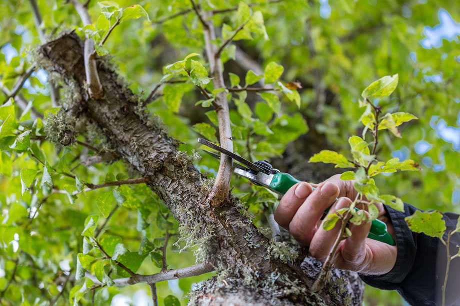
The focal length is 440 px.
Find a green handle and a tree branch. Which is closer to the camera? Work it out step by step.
Green handle: pixel (376, 226), depth ≈ 37.9 cm
Tree branch: pixel (222, 118), depth ≈ 45.3 cm
Depths: 37.9 < 45.3
Closer: green handle
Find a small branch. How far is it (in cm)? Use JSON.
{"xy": [161, 275], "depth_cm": 40.6}
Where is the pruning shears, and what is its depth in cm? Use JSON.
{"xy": [282, 183], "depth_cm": 40.5}
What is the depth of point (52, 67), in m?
0.500
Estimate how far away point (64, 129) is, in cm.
44.6
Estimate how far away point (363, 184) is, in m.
0.328
